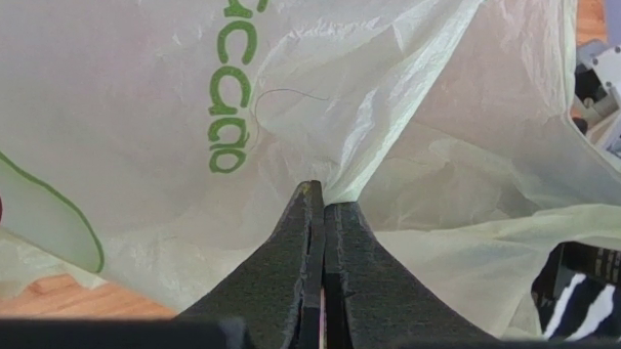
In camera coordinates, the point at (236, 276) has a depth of 9.7 centimetres.
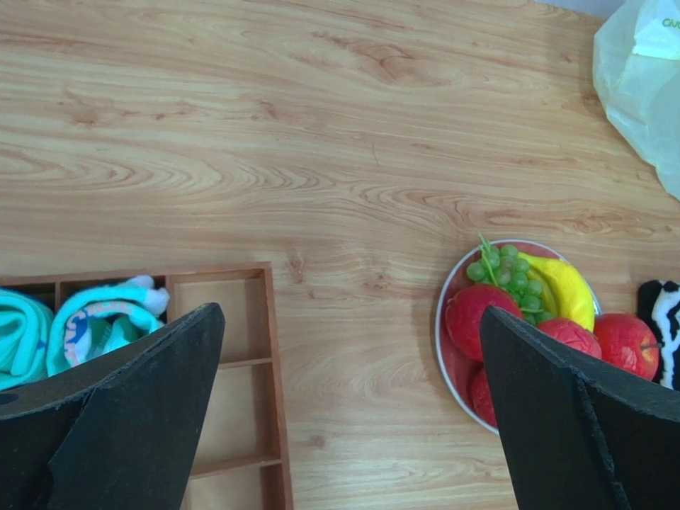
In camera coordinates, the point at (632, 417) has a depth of 6.9 centimetres.
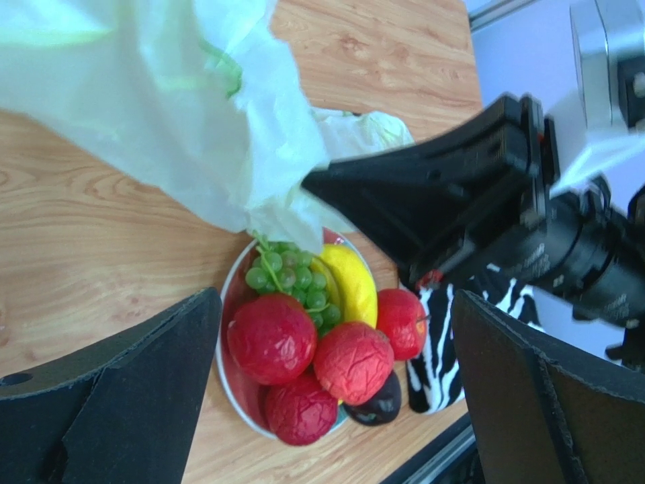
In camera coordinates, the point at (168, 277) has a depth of 37.8 centimetres.
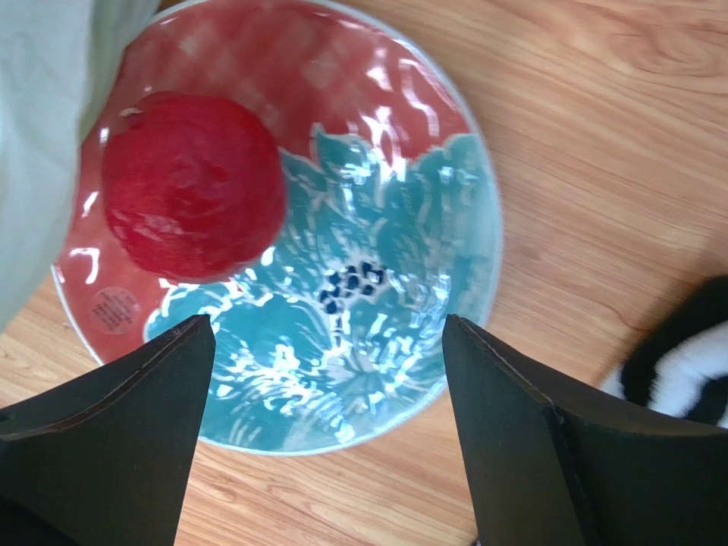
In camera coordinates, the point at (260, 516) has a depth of 29.2 centimetres.
